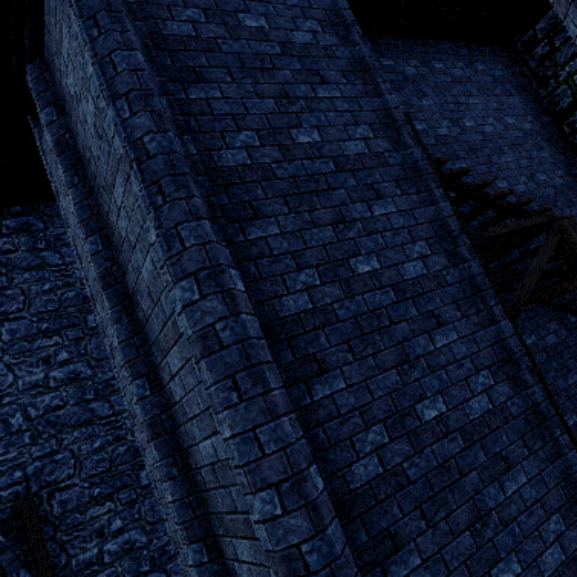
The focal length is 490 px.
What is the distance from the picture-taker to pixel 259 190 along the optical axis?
15.1 ft

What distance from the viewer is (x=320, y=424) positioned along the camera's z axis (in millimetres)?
3921

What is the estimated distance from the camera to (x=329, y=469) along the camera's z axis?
3804mm

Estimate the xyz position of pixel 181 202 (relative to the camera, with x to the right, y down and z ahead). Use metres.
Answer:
(-0.75, -0.61, 3.55)

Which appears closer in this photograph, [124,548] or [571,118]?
[124,548]

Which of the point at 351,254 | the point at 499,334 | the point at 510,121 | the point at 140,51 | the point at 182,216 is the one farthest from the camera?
the point at 510,121

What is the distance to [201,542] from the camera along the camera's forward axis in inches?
164

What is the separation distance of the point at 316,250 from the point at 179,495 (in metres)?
2.49

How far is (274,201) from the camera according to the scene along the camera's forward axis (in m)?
4.62

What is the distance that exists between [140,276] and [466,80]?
31.2 feet

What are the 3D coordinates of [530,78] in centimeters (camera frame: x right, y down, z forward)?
(609, -524, 1208)

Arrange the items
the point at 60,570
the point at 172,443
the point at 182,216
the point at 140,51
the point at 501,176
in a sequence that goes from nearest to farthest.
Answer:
1. the point at 182,216
2. the point at 140,51
3. the point at 172,443
4. the point at 60,570
5. the point at 501,176

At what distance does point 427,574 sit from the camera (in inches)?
149

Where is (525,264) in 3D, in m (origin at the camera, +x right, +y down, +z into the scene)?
(4.57, -0.46, 9.16)

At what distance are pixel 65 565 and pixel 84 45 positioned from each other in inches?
342

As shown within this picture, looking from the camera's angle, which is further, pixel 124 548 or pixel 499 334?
pixel 124 548

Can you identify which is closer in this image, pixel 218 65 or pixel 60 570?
pixel 218 65

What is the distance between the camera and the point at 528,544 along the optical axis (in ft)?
14.1

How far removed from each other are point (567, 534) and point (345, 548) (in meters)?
2.76

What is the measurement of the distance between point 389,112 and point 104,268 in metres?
3.68

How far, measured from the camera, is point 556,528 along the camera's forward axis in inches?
177

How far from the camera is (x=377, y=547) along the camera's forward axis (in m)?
3.71

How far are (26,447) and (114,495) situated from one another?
182 cm
